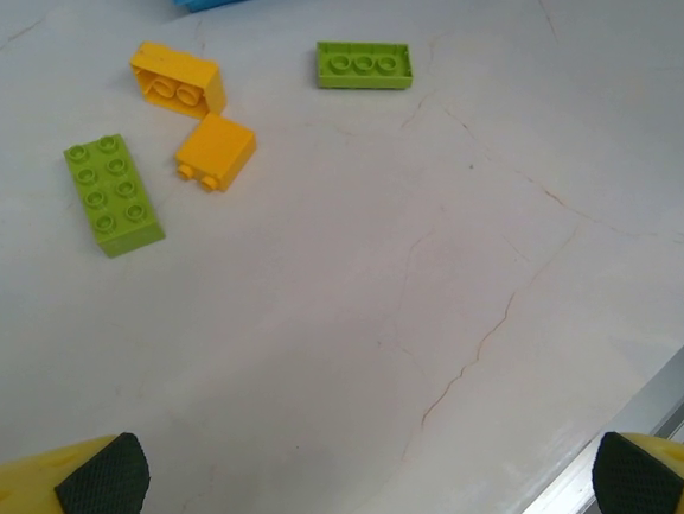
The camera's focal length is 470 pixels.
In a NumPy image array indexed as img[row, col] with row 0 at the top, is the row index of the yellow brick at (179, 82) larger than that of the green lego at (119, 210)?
no

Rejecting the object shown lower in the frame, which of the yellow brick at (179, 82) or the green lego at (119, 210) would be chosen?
the yellow brick

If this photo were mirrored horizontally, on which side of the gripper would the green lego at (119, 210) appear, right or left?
right

